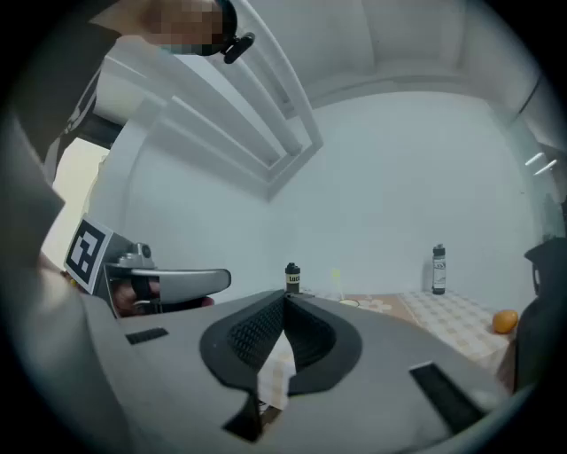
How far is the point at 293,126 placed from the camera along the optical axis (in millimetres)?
1178

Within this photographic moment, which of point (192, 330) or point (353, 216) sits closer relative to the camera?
point (192, 330)

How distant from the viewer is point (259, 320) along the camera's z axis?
0.221 feet

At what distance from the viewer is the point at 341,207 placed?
84.6 centimetres

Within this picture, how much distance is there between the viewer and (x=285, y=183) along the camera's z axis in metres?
1.10

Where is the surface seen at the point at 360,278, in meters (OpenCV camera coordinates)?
(0.463, 0.321, 0.718)

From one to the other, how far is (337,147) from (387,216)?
0.64 m

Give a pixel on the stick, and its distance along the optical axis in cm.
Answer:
[336, 279], 77.3 cm

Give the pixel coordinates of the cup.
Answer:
[352,304]

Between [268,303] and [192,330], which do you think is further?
[268,303]

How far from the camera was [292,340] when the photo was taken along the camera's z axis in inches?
3.33

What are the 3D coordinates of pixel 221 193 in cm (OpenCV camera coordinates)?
(-37.5, -19.6, 75.2)

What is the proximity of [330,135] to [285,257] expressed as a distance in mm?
1070

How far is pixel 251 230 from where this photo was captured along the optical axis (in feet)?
3.06

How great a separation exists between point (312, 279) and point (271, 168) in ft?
3.35

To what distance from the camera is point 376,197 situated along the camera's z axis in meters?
0.74

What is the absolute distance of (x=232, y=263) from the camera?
0.76m

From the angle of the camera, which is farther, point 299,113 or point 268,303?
point 299,113

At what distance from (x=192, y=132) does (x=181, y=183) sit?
333 mm
